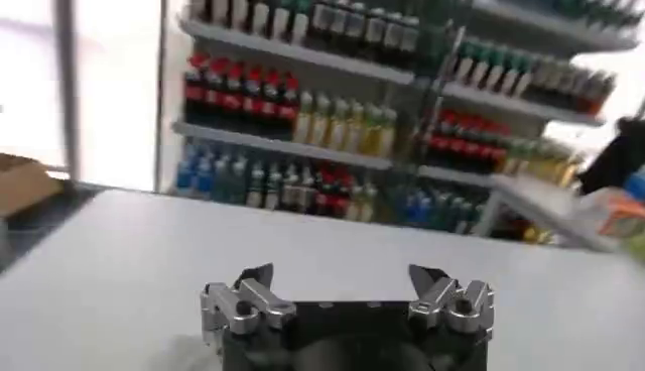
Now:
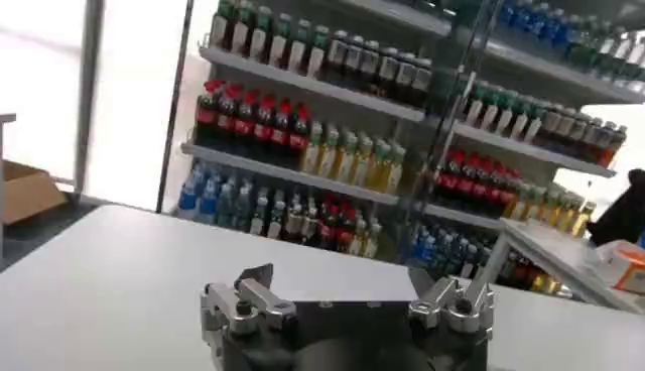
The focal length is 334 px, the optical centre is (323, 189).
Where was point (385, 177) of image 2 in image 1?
[377, 143]
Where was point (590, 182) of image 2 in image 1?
[578, 134]
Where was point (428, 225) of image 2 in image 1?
[422, 186]
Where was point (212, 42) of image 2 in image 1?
[192, 15]
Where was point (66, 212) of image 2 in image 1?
[62, 199]
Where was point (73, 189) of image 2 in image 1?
[66, 175]
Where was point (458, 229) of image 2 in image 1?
[451, 188]
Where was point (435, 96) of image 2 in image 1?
[424, 56]
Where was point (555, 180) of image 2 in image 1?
[545, 134]
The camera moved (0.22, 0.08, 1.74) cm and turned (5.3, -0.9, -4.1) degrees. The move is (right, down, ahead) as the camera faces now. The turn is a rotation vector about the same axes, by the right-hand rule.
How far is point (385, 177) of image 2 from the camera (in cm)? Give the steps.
Match in image 1: (377, 143)
Lens distortion: small
Without the rotation = (377, 143) rotated by (-5.3, 0.9, 4.1) degrees = (384, 178)
Disparity in x = 384 - 385 = -1 px, too small to triangulate
Depth ~ 137.5 cm
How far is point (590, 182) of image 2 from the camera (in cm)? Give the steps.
Match in image 1: (578, 134)
Lens distortion: small
Without the rotation = (578, 134) rotated by (-5.3, 0.9, 4.1) degrees = (586, 183)
Disparity in x = 586 - 590 = -4 px, too small to triangulate
Depth ~ 163.2 cm
